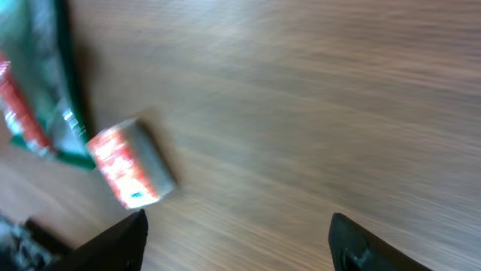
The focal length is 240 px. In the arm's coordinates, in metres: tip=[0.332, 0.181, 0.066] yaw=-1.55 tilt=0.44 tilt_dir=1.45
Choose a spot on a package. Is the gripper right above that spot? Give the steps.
Package: at (132, 166)
Spot straight below the gripper: (289, 149)
Error right in the picture: about -0.124 m
Error up in the picture: about -0.031 m
Picture right, in the arm's axes = (cos(yaw), sin(yaw)) = (cos(-1.55), sin(-1.55)) = (0.021, -1.000)
Picture up, in the arm's axes = (-sin(yaw), cos(yaw)) = (1.000, 0.021)
Move = error right * picture right + error up * picture up = -0.124 * (0.021, -1.000) + (-0.031) * (1.000, 0.021) = (-0.034, 0.123) m
Target = tip + move = (0.332, 0.181) + (-0.034, 0.123) = (0.298, 0.304) m
Distance to move = sqrt((-0.034)^2 + 0.123^2) = 0.128 m
Lined up (within 0.02 m)? 0.128 >= 0.02, so no
